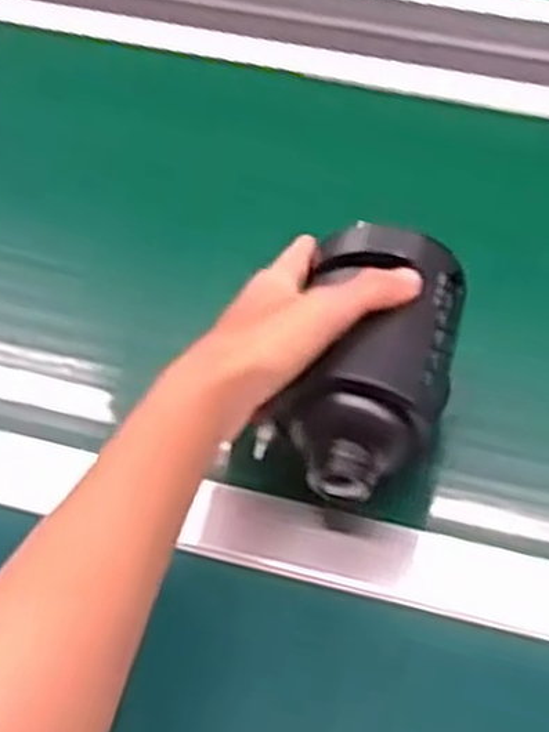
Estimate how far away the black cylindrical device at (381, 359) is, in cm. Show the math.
Edges: (420, 232), (324, 502)
Actual size ≈ 13.4 cm
Size in pixels = √((420 - 324)² + (502 - 232)²) = 287 px
Focal length ≈ 1100 px
Distance = focal length × actual size / size in pixels = 1100 × 13.4 / 287 = 51.4 cm
